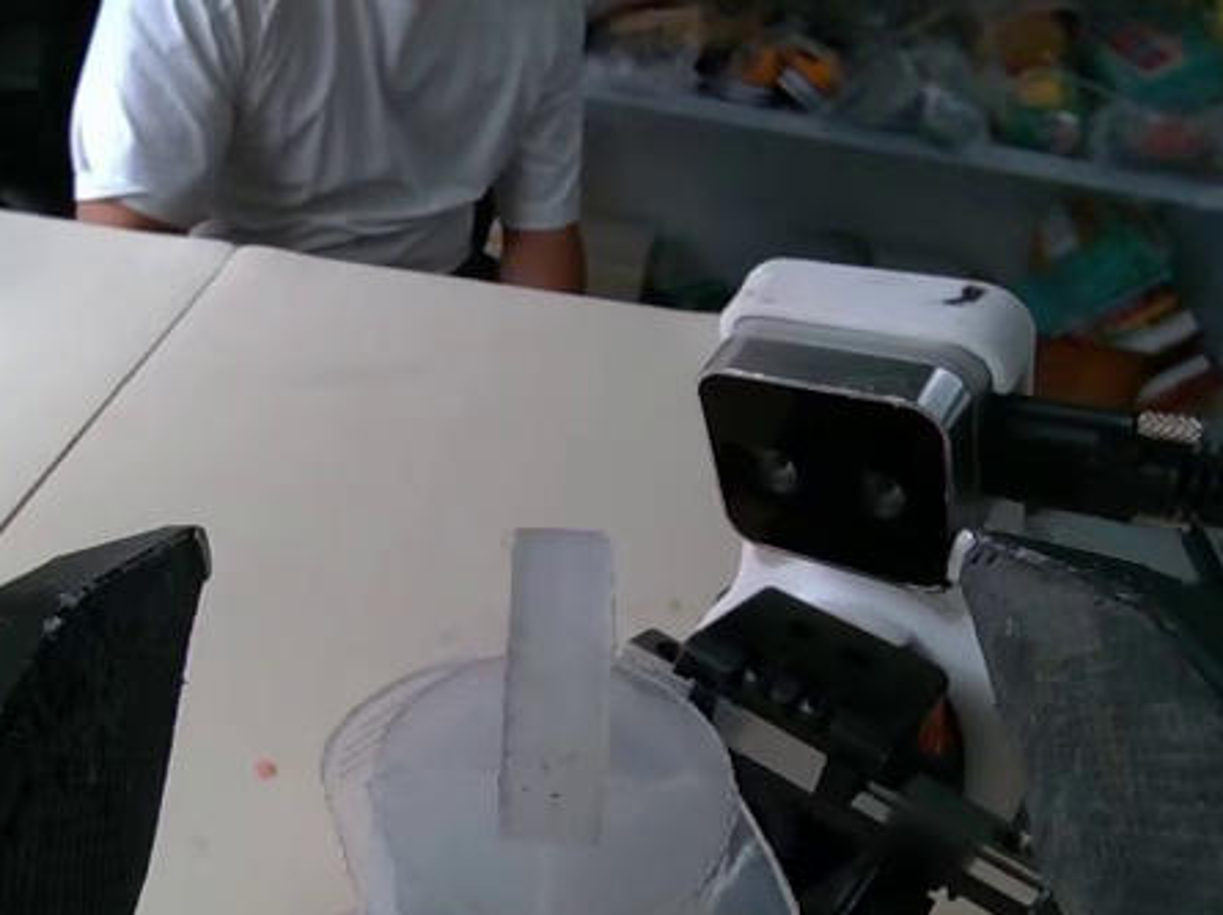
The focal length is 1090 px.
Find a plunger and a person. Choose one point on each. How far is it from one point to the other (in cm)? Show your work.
Plunger: at (556, 685), depth: about 10.6 cm
Person: at (342, 42), depth: about 91.6 cm
Difference in the image plane: about 41.9 cm
Depth difference = 91.6 - 10.6 = 81.0 cm
Straight-line distance = sqrt(difference in the image plane^2 + depth difference^2) = sqrt(41.9^2 + 81.0^2) = 91.2 cm
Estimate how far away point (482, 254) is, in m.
1.150
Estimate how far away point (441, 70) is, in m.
0.981
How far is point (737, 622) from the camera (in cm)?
18.3
